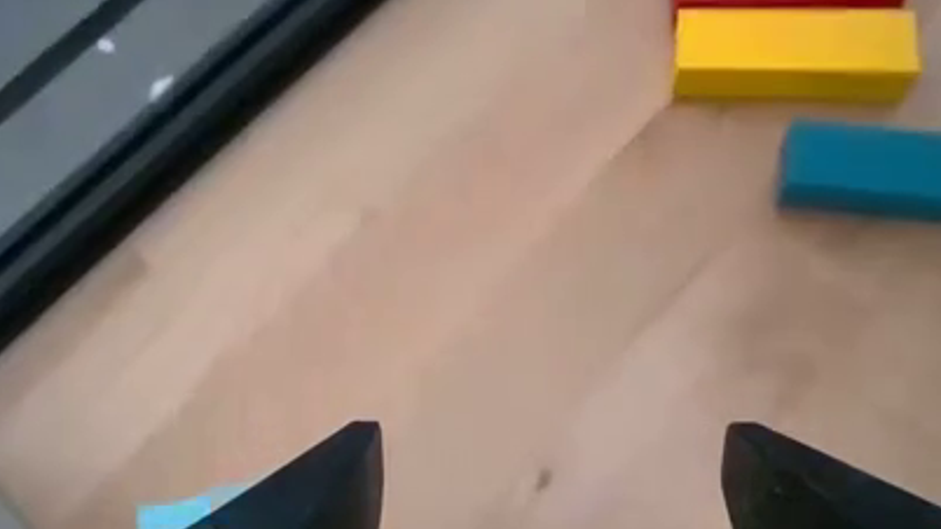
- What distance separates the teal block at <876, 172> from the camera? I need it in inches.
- 9.0 in
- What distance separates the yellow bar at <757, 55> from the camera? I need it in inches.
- 9.7 in
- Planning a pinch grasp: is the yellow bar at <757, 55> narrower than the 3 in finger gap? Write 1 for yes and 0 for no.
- 1
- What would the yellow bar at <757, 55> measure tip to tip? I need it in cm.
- 7.6 cm
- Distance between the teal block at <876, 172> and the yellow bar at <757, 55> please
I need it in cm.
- 5.4 cm
